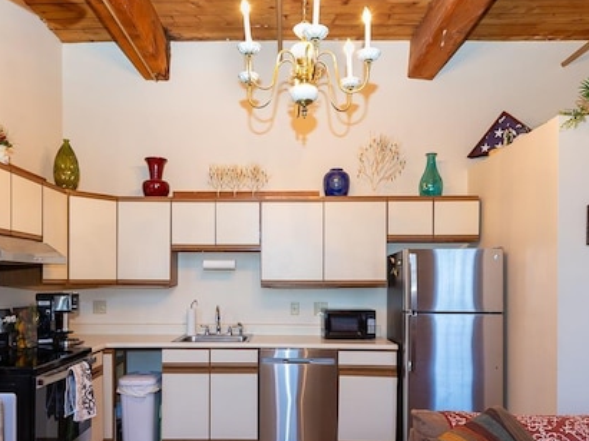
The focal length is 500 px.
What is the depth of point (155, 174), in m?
4.336
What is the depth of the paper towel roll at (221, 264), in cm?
437.5
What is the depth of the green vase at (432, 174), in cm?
425.8
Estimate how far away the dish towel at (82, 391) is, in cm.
322.9
